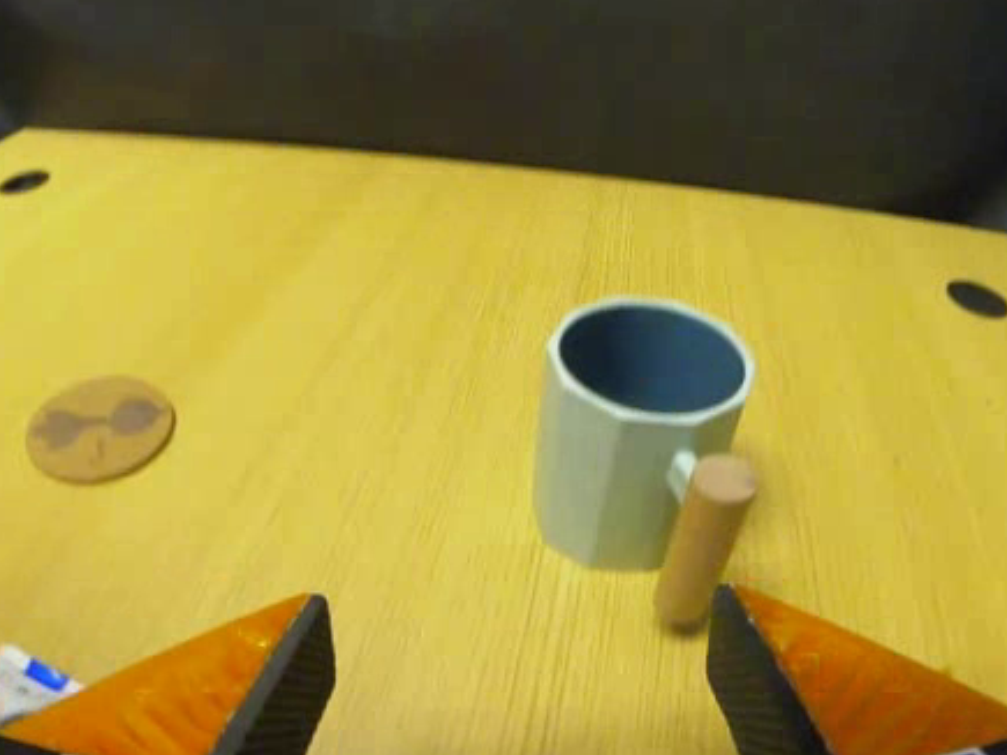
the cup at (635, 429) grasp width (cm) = 7.0
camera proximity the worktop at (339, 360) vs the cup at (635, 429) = cup
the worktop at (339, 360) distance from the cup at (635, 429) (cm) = 22.3
